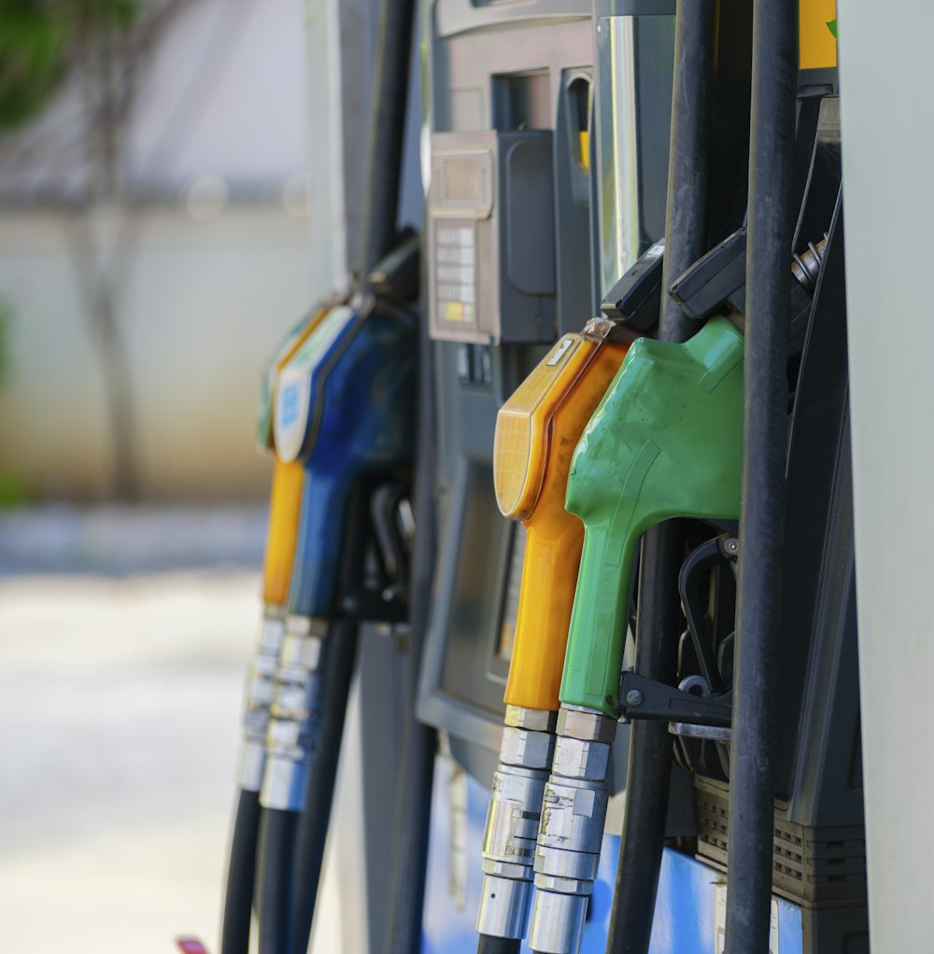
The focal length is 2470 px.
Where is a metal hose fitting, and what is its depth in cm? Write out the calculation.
Location: (515, 820)
Opposite edges: (498, 937), (530, 709)
Size in the image = √((530 - 498)² + (937 - 709)²) = 230 px
Actual size ≈ 15.3 cm
Distance = focal length · actual size / size in the image = 2470 · 15.3 / 230 = 164.3 cm
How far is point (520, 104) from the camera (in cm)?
194.4
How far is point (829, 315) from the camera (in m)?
1.557
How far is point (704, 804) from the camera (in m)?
1.735
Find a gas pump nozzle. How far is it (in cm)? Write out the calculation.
Location: (544, 599)
Opposite edges: (501, 933), (567, 337)
Size in the image = √((567 - 501)² + (933 - 337)²) = 600 px
Actual size ≈ 39.5 cm
Distance = focal length · actual size / size in the image = 2470 · 39.5 / 600 = 162.6 cm
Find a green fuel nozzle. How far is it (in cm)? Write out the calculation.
Location: (646, 484)
Opposite edges: (566, 704), (715, 317)
Size in the image = √((715 - 566)² + (704 - 317)²) = 415 px
Actual size ≈ 26.1 cm
Distance = focal length · actual size / size in the image = 2470 · 26.1 / 415 = 155.3 cm
